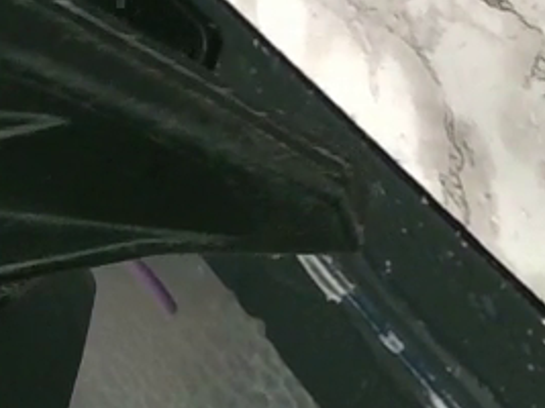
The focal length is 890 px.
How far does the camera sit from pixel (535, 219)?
298 millimeters.

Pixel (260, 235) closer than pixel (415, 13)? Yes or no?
Yes.

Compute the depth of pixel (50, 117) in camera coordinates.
106 millimeters.

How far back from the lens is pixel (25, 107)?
106 millimeters.

